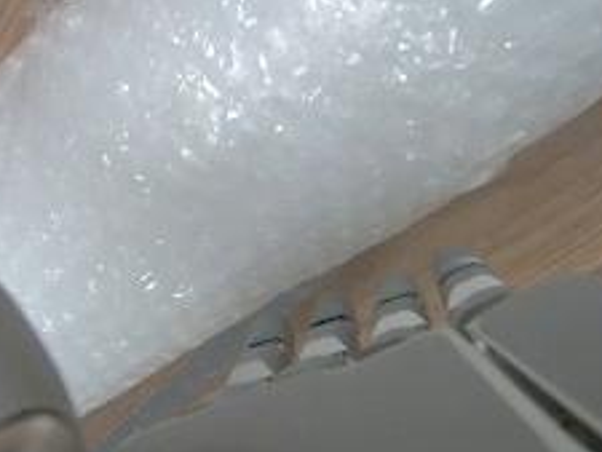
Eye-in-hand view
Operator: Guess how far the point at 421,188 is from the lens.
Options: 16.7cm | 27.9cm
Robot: 16.7cm
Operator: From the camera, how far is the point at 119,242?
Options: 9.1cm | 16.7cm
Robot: 16.7cm
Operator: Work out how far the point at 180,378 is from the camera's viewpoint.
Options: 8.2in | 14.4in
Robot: 14.4in
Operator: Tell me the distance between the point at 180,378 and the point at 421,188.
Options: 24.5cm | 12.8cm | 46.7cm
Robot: 24.5cm
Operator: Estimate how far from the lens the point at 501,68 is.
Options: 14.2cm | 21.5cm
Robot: 14.2cm
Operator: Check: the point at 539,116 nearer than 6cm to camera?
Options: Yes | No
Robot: No
